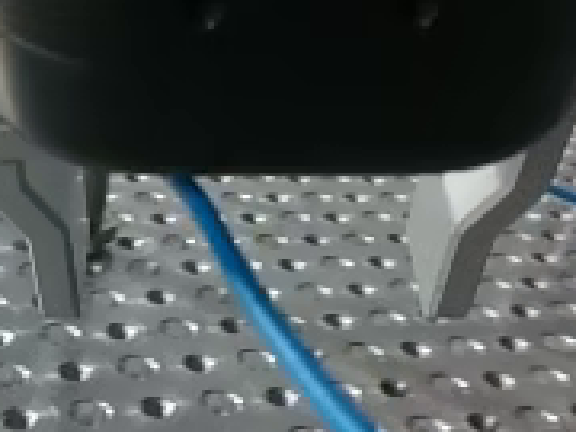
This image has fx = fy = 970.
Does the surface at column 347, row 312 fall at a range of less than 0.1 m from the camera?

nope

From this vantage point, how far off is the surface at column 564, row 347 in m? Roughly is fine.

0.26

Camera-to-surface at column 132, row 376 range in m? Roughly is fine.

0.20

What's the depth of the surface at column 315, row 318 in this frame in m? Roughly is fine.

0.24

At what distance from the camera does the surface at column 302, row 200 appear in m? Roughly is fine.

0.31

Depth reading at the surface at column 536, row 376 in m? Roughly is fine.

0.24

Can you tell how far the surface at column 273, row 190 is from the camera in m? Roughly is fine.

0.31

